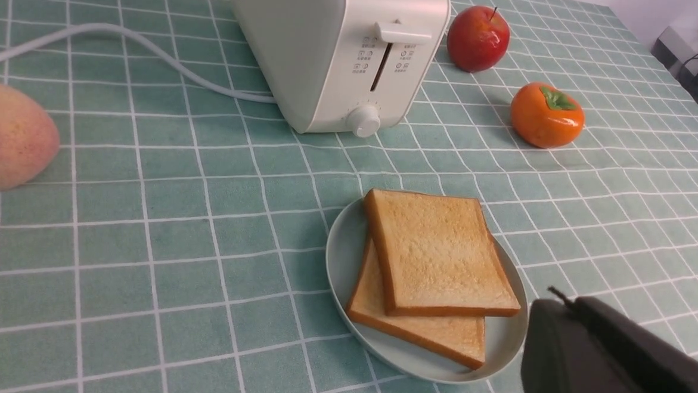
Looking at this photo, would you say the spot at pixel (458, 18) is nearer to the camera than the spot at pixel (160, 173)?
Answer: No.
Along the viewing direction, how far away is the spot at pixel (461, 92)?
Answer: 70 centimeters.
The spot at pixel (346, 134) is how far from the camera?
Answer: 56 centimeters.
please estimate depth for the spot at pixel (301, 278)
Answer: 43 centimeters.
